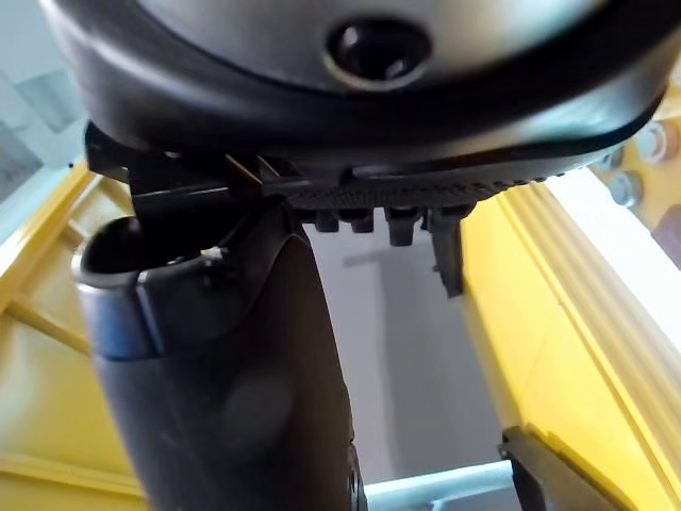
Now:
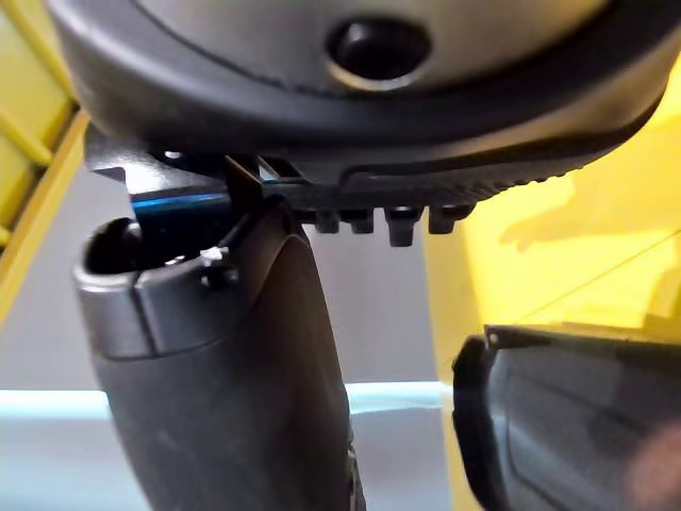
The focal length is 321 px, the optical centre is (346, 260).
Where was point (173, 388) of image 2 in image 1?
moved
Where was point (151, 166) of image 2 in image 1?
moved
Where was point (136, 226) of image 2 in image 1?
on the gripper
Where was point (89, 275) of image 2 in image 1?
on the gripper
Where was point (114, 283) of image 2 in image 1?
on the gripper
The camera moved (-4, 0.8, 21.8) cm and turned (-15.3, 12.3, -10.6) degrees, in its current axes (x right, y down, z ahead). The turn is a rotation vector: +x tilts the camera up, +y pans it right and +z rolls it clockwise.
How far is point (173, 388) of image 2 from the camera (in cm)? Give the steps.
Match in image 1: it moved, so can't triangulate
Depth ≈ 5.5 cm
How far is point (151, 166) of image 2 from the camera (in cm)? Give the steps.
Match in image 1: it moved, so can't triangulate
Depth ≈ 5.9 cm
